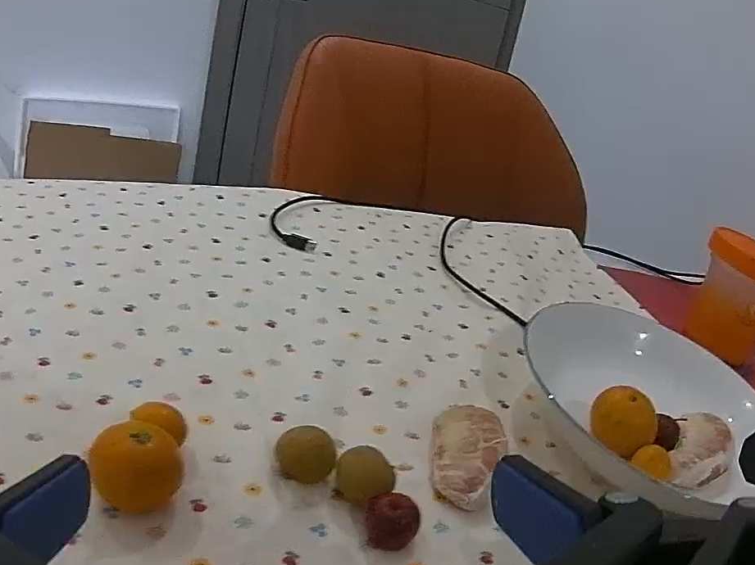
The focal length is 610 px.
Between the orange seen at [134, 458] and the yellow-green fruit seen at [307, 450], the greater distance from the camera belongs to the yellow-green fruit.
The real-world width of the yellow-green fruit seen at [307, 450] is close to 2.6 cm.
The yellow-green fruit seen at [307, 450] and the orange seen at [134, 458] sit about 7.6 cm from each other.
